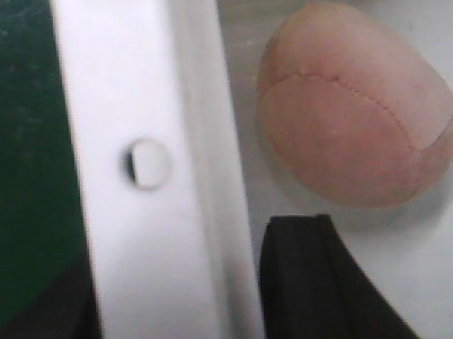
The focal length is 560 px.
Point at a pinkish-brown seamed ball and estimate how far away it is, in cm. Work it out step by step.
Location: (355, 107)
Endpoints: (268, 42), (437, 181)
Apparent size = √((437 − 268)² + (181 − 42)²) = 219 px
Real size ≈ 8.7 cm
Depth = focal length × real size / apparent size = 560 × 8.7 / 219 = 22.2 cm
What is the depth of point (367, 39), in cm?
21.5
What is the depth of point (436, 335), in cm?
28.7
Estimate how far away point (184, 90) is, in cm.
7.3
